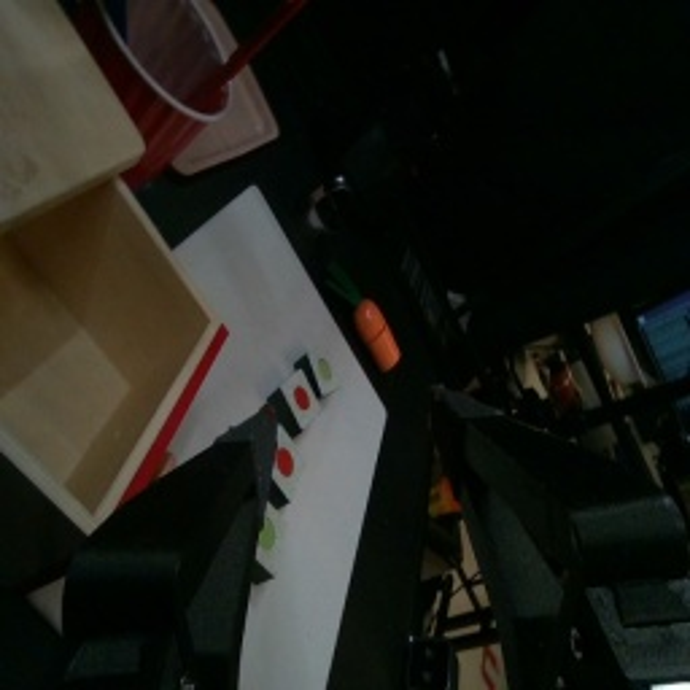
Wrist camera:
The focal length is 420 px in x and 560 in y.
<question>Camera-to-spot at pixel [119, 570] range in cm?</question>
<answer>about 7.0 centimeters</answer>
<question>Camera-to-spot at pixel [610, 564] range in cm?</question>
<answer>about 7.1 centimeters</answer>
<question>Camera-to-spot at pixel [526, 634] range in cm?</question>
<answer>about 9.9 centimeters</answer>
